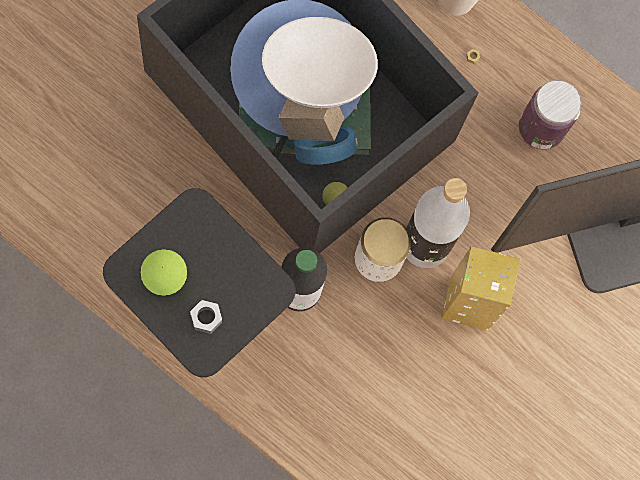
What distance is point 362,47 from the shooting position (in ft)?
7.148

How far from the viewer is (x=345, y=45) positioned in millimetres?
2194

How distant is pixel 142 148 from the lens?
7.516ft

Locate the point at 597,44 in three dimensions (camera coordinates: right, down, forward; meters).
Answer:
(0.592, -0.417, 3.161)

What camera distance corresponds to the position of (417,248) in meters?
2.191

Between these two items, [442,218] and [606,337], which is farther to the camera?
[606,337]

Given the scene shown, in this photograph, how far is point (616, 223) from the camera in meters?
2.300

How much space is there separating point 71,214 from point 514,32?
76.1 cm

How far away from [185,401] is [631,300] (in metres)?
1.001

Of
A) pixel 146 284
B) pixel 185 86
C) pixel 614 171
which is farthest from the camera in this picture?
pixel 185 86

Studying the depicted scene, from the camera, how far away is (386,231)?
2.169 metres

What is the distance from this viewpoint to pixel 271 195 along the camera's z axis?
2.183 meters

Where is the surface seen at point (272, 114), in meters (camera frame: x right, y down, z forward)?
(-0.072, -0.189, 2.236)

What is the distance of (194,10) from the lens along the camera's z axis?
7.289 feet

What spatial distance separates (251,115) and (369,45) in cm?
20.9

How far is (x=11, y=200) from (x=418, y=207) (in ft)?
2.065
